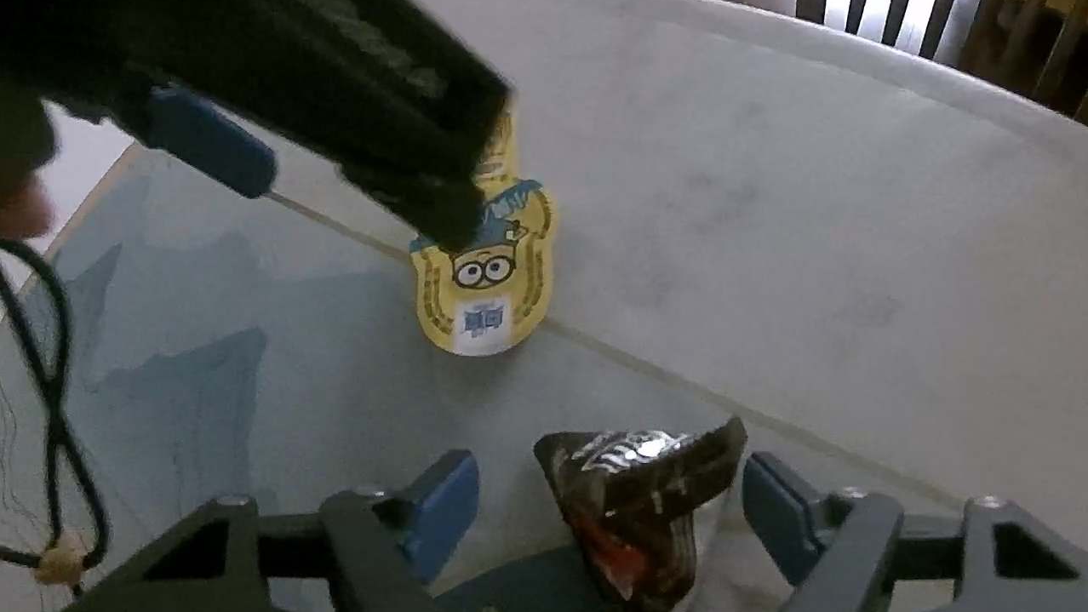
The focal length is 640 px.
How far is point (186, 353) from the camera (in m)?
0.23
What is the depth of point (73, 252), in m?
0.28
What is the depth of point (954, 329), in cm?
19.5
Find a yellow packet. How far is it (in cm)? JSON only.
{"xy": [481, 299], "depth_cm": 20.7}
